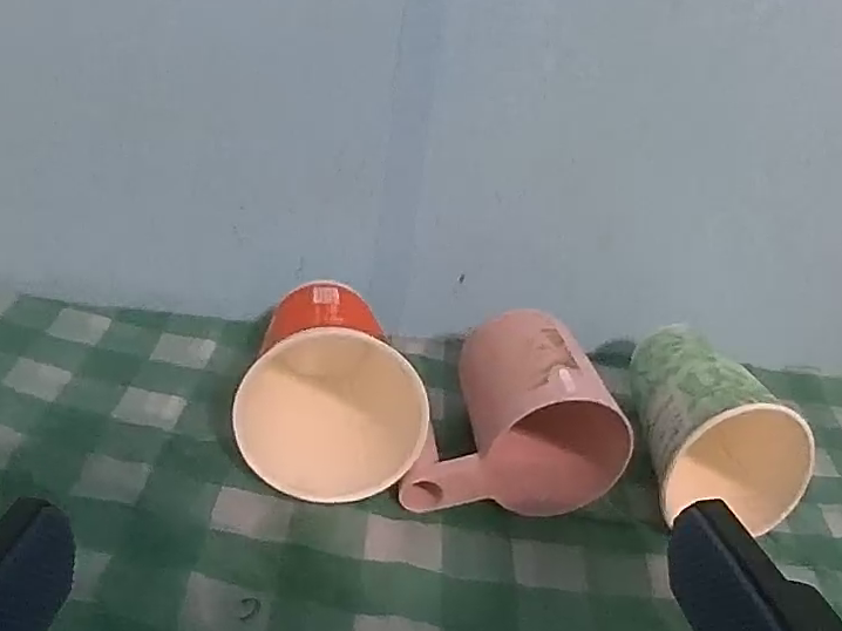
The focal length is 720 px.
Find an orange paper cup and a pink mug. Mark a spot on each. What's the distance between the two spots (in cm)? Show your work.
Orange paper cup: pixel (328, 404), depth: about 34.7 cm
Pink mug: pixel (537, 382), depth: about 32.7 cm
Offset in the image plane: about 9.8 cm
Depth offset = 34.7 - 32.7 = 2.0 cm
Straight-line distance = sqrt(offset in the image plane^2 + depth offset^2) = sqrt(9.8^2 + 2.0^2) = 10.0 cm
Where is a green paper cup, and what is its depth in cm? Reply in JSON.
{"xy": [687, 404], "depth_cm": 33.6}
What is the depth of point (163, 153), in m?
0.417
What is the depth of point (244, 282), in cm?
45.7
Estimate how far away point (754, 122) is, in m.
0.410
